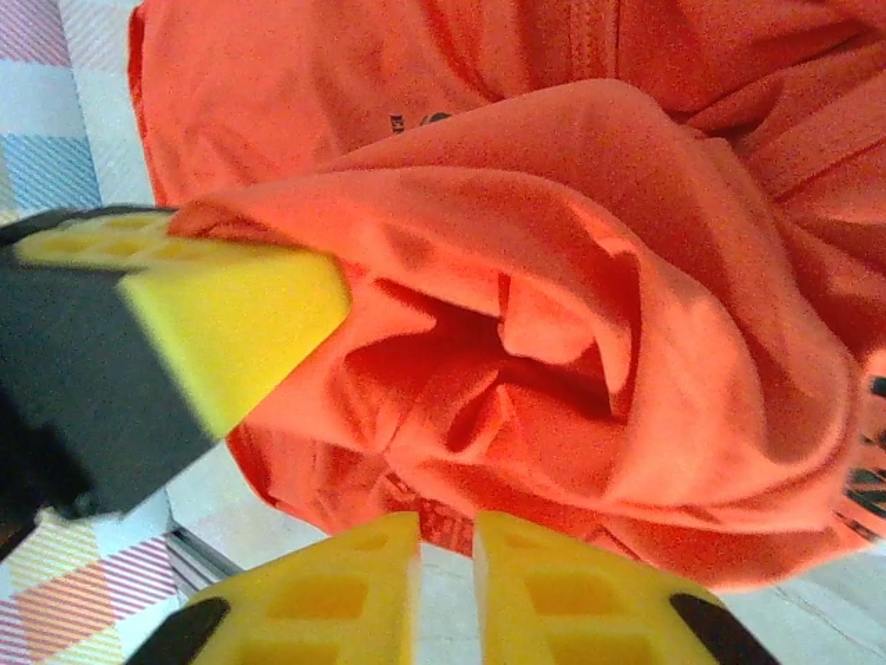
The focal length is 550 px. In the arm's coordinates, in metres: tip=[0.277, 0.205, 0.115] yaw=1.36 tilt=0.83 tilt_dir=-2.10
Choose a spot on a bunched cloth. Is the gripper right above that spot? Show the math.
Bunched cloth: pixel (582, 208)
Going straight down, the gripper lands at: (607, 445)
Error right in the picture ≈ 0.002 m
Error up in the picture ≈ 0.055 m
Picture right, in the arm's axes = (cos(yaw), sin(yaw)) = (cos(1.36), sin(1.36)) = (0.209, 0.978)
Picture up, in the arm's axes = (-sin(yaw), cos(yaw)) = (-0.978, 0.209)
Move = error right × picture right + error up × picture up = 0.002 × (0.209, 0.978) + 0.055 × (-0.978, 0.209) = (-0.053, 0.013) m
Goal = tip + move = (0.277, 0.205) + (-0.053, 0.013) = (0.224, 0.218) m
Distance to move = √((-0.053)² + 0.013²) = 0.055 m
Lined up (within 0.02 m)? 0.055 ≥ 0.02, so no
